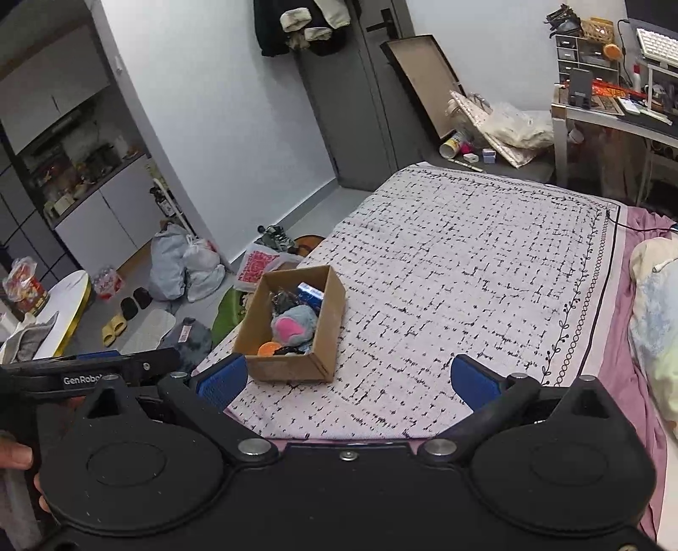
[INFO] width (the cardboard box at (316, 366)) (inches): 7.0
[INFO] the cardboard box at (316, 366) camera distance (inches): 18.4
